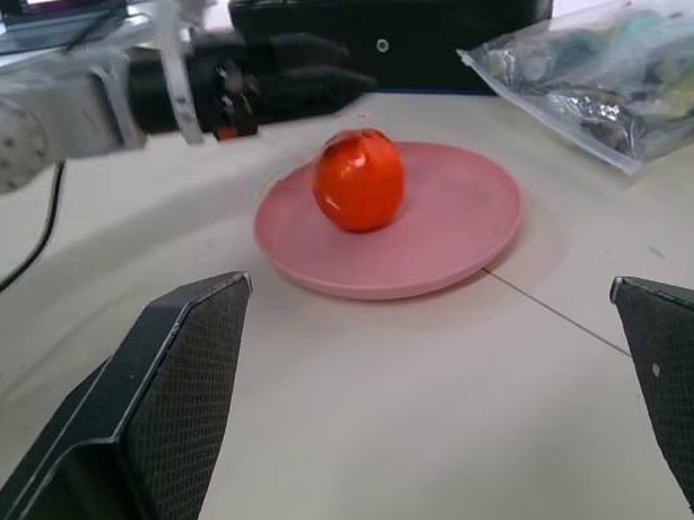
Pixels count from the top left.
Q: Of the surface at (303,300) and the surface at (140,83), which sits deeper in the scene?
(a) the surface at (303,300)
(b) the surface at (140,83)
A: (a) the surface at (303,300)
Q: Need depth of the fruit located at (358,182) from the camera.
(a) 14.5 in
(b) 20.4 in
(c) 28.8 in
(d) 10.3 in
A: (a) 14.5 in
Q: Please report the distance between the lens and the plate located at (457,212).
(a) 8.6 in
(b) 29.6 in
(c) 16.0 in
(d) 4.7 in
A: (c) 16.0 in
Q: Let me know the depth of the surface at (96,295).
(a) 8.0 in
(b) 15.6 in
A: (b) 15.6 in
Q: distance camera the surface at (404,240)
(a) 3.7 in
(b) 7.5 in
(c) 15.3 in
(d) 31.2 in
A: (c) 15.3 in
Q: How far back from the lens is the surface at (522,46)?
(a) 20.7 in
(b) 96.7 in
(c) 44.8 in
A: (a) 20.7 in
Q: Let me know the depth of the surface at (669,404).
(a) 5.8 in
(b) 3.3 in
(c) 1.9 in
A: (b) 3.3 in
